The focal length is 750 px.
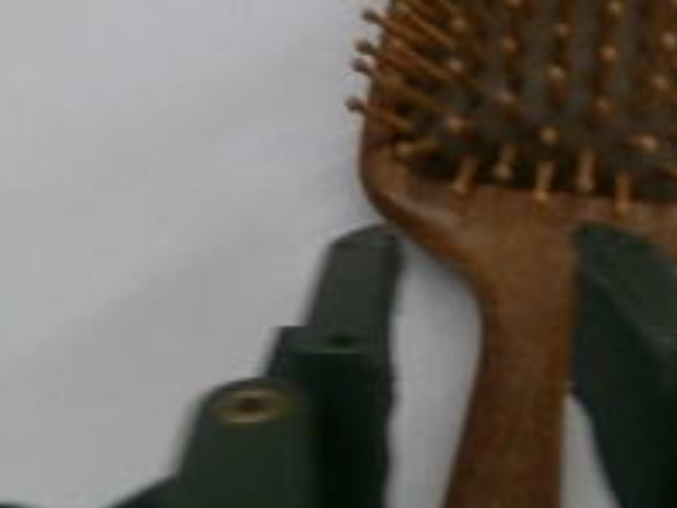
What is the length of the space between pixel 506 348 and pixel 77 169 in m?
0.122

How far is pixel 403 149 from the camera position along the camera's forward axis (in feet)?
0.489

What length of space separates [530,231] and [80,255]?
0.355 ft

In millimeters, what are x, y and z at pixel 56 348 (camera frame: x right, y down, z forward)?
(-64, 22, 178)

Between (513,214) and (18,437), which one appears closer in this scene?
(513,214)

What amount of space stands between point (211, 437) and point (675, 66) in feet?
0.383

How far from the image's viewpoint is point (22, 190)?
0.195m

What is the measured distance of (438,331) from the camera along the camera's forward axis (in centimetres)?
15.9

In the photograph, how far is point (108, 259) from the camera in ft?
0.600

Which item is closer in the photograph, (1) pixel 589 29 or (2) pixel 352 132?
(1) pixel 589 29

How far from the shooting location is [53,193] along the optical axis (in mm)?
193

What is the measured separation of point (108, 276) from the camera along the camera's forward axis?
181mm

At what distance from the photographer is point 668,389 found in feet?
0.230

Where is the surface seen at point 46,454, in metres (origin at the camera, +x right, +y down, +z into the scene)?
(-0.063, 0.044, 0.169)

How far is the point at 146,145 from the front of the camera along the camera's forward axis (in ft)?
0.630

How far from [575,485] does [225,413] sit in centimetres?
9.4

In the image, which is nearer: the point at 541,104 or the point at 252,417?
the point at 252,417

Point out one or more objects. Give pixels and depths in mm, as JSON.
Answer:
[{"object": "brush handle", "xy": [506, 399], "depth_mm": 121}]
